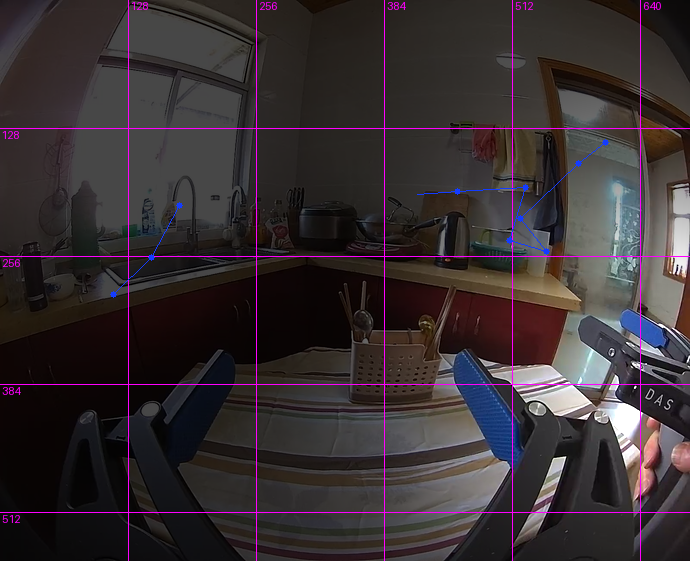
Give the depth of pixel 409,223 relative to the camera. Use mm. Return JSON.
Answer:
{"answer_mm": 1166}
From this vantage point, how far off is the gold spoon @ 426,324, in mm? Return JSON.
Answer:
{"answer_mm": 553}
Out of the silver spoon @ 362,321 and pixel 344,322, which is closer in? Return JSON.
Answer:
{"answer": "silver spoon @ 362,321"}
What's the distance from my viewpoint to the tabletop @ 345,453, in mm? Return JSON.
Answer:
{"answer_mm": 378}
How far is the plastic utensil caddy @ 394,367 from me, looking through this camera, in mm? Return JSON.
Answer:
{"answer_mm": 494}
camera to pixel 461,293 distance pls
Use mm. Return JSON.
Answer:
{"answer_mm": 873}
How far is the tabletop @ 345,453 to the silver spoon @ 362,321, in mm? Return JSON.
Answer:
{"answer_mm": 255}
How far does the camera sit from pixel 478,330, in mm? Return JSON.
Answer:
{"answer_mm": 867}
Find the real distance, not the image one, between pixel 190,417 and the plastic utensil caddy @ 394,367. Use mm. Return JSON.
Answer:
{"answer_mm": 468}
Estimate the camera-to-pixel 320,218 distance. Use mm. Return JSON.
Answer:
{"answer_mm": 1279}
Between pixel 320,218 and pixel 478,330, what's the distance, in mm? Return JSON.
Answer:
{"answer_mm": 877}
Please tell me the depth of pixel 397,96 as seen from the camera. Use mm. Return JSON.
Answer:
{"answer_mm": 1382}
